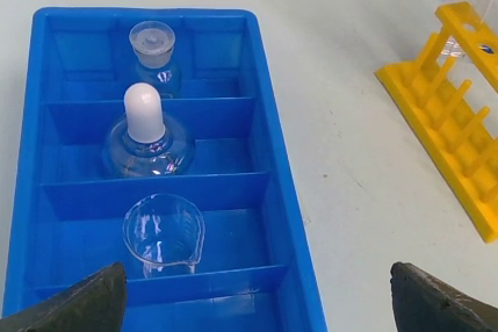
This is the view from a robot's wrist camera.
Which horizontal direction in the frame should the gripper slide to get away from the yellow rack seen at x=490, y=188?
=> left
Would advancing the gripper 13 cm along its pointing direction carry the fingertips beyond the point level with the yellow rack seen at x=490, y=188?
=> no
